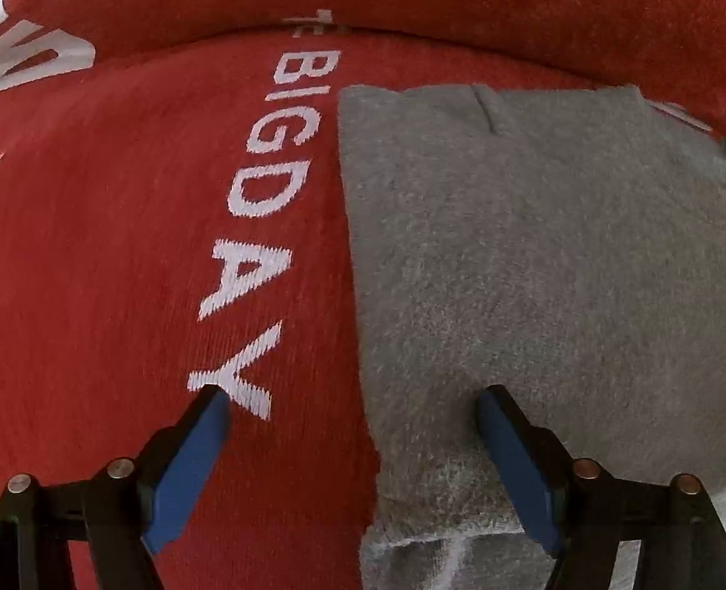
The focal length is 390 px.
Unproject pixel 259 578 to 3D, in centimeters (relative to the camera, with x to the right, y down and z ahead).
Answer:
(-3.6, 10.2, 10.7)

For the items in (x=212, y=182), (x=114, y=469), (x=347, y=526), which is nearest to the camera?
(x=114, y=469)

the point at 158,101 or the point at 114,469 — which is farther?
the point at 158,101

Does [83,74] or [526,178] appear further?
[83,74]

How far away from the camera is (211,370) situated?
135 mm

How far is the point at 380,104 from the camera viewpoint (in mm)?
159

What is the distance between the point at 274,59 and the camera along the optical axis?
0.19 metres

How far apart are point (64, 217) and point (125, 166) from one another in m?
0.05

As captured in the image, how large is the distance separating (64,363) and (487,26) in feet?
0.93

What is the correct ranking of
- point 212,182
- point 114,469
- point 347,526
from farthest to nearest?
point 212,182, point 347,526, point 114,469

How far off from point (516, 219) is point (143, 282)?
0.16 m

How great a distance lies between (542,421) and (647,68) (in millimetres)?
220

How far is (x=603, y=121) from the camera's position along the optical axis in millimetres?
159

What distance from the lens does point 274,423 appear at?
0.418 ft

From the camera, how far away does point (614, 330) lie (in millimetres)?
121

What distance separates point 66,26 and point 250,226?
0.25 metres

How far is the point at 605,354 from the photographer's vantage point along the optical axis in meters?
0.12

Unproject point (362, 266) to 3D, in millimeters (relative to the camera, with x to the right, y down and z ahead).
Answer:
(0, -10, 133)

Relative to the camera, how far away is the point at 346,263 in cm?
14.6

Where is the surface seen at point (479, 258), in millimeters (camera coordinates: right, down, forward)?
(41, -13, 131)

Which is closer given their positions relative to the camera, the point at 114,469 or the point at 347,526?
the point at 114,469

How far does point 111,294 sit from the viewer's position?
15.0 centimetres

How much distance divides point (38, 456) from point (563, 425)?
0.753 ft
